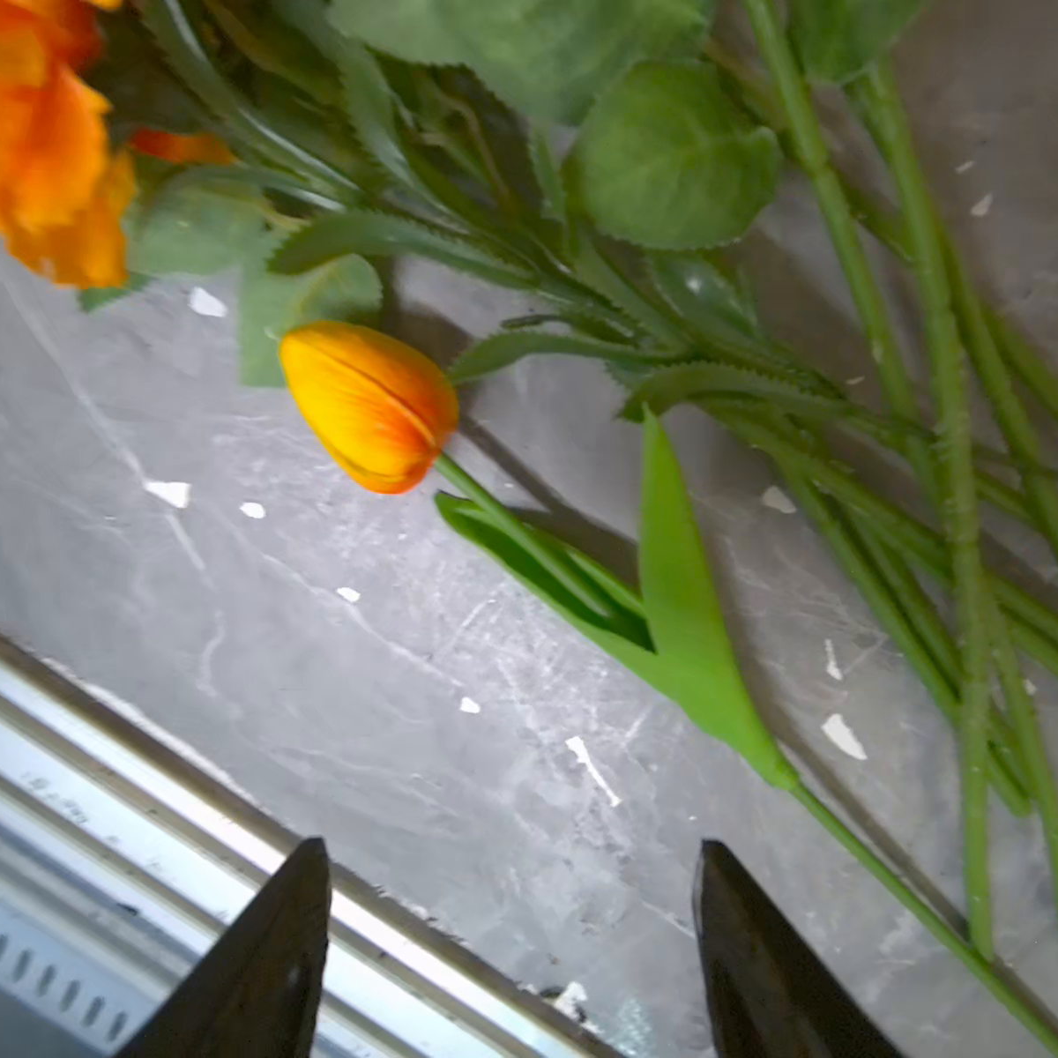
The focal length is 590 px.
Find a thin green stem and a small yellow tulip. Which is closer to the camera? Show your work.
Thin green stem: pixel (986, 972), depth ≈ 18.3 cm
Small yellow tulip: pixel (374, 398), depth ≈ 13.9 cm
Comparison: 13.9 < 18.3
Closer to the camera: small yellow tulip
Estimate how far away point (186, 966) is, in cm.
22.5
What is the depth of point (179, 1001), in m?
0.063
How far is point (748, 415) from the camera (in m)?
0.141
